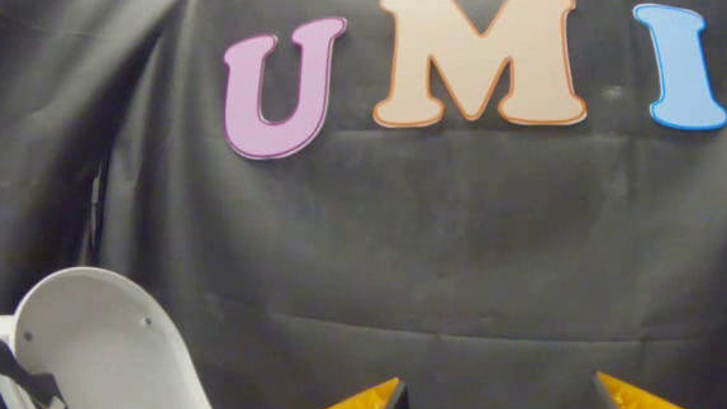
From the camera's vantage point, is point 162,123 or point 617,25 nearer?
point 617,25

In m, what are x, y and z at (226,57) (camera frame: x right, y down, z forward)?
(-0.356, -0.393, 0.909)

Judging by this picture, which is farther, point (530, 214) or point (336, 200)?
point (336, 200)

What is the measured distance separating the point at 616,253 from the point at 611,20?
50.7 cm

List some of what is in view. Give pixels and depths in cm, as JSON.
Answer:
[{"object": "booth wall", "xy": [488, 261], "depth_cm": 63.3}]

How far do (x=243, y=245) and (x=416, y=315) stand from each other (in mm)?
397

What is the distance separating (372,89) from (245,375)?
2.383ft

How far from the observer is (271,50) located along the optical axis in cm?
84.4

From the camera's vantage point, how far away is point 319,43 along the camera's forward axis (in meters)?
0.785

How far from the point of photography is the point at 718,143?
1.703 feet

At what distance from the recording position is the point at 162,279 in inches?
36.96

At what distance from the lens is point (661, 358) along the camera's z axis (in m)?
0.495

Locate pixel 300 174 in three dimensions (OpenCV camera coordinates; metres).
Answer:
(-0.122, -0.066, 0.791)

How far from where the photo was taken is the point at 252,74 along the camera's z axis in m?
0.864

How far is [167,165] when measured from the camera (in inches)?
37.53

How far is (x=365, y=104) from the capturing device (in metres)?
0.734

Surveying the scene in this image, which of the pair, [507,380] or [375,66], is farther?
[375,66]

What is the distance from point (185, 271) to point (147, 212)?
7.35 inches
